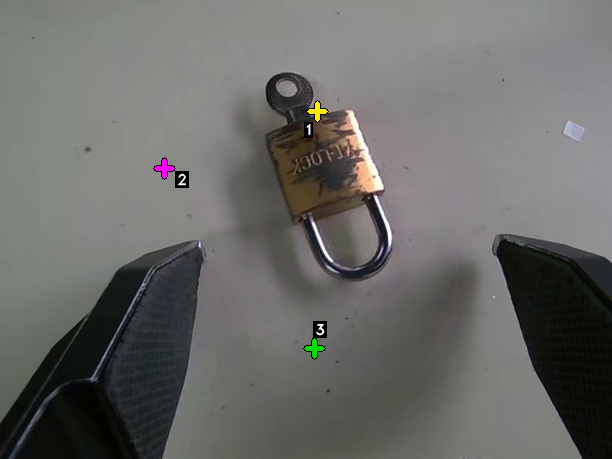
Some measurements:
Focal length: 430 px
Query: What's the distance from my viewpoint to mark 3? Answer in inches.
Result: 4.0
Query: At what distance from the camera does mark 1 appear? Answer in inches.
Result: 4.7
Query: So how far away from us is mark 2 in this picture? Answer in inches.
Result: 4.5
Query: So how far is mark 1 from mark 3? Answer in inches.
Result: 2.5
